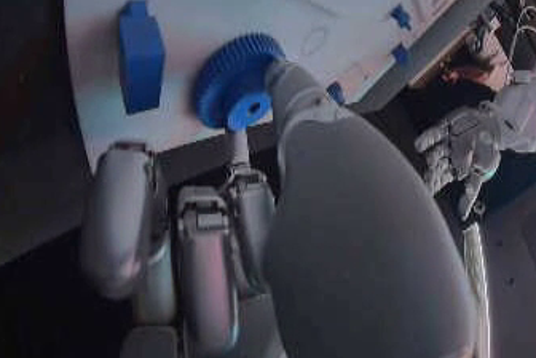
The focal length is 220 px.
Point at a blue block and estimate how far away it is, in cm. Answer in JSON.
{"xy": [141, 55], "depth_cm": 4.9}
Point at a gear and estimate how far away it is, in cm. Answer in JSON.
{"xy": [238, 80], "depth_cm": 11.0}
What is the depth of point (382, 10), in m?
0.16
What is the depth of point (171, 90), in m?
0.10
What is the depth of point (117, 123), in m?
0.09
